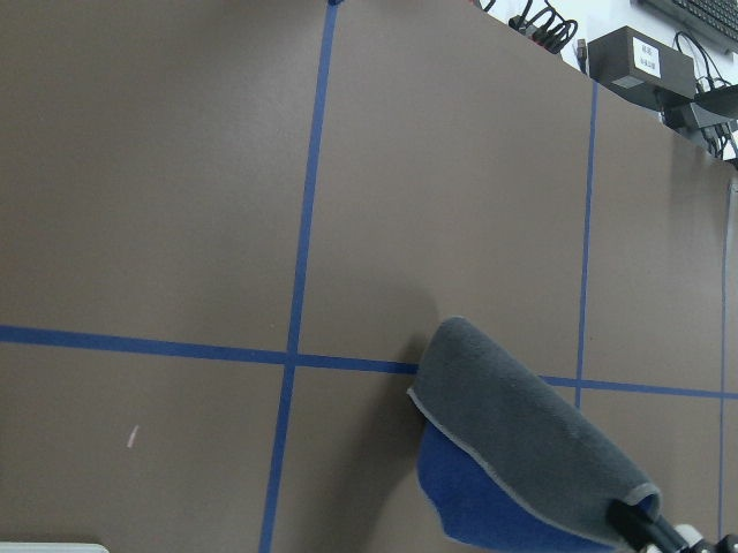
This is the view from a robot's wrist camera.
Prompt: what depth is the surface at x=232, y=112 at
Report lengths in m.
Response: Estimated at 0.418m.

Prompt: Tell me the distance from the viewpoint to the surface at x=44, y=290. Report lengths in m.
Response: 0.339m or so.

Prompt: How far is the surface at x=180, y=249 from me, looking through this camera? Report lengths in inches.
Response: The depth is 15.3in.

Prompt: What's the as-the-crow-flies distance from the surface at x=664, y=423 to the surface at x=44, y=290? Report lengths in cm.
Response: Looks like 78.8cm.

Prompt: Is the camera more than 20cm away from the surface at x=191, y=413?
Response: yes

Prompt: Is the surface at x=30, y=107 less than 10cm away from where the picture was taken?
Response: no

